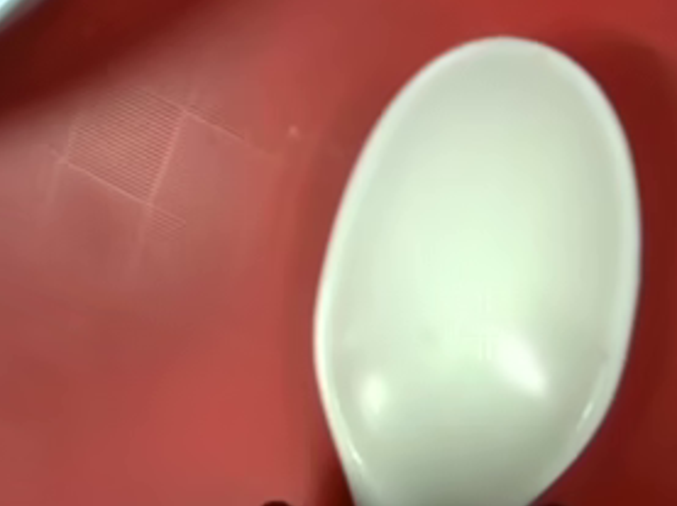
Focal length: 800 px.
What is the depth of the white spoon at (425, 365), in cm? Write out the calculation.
Actual size: about 3.3 cm
Opposite edges: (316, 365), (622, 365)
Size in the image = 622 - 316 = 306 px
Distance = focal length * actual size / size in the image = 800 * 3.3 / 306 = 8.6 cm
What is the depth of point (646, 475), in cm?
9.5
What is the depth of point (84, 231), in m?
0.103
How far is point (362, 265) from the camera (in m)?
0.085
